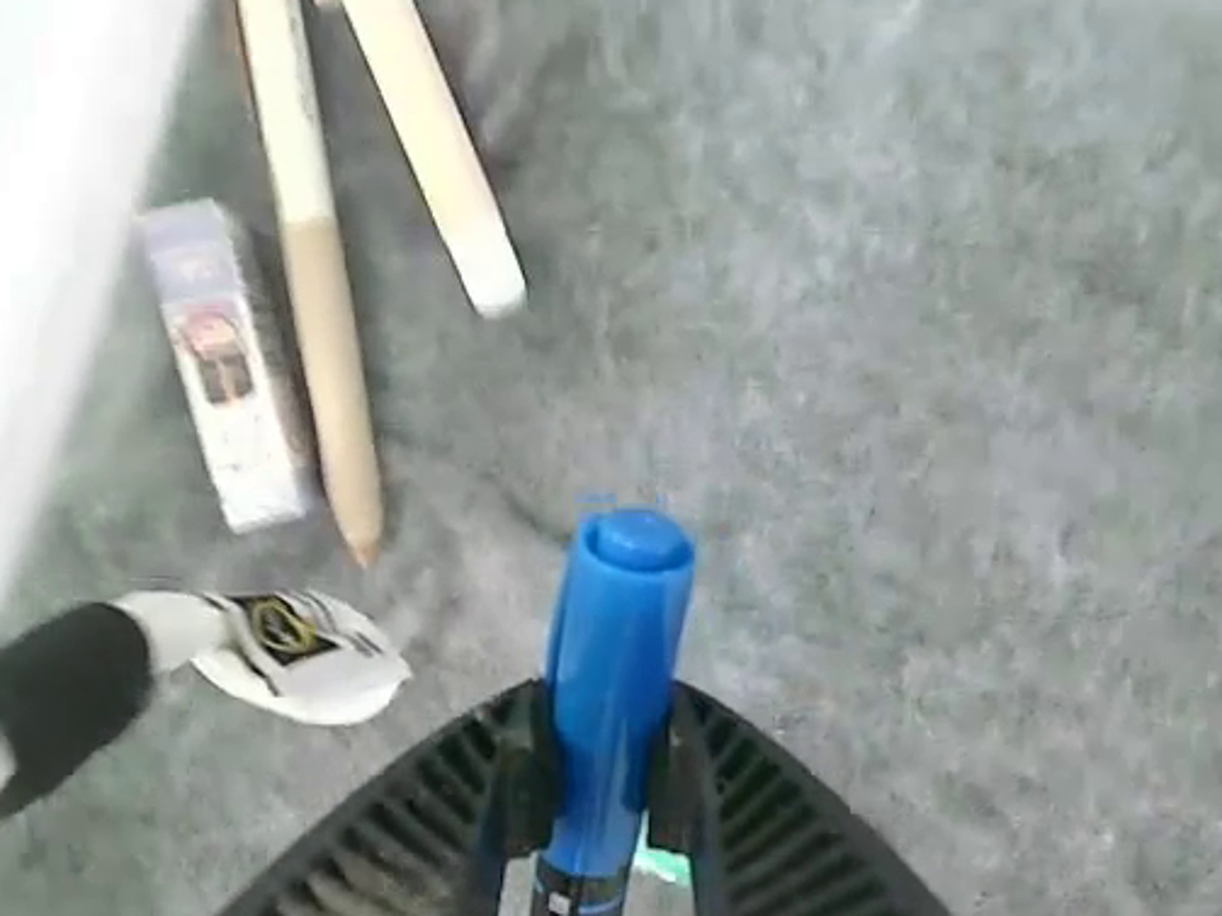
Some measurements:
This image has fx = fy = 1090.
### How far is it from the wooden pencil at (312, 300) over to the small eraser at (224, 363) in inches?
0.8 in.

### The small eraser at (224, 363) or the blue cap at (611, 628): which one is nearer the camera?
The blue cap.

### real length of the small eraser at (224, 363) in inches?
2.5 in.

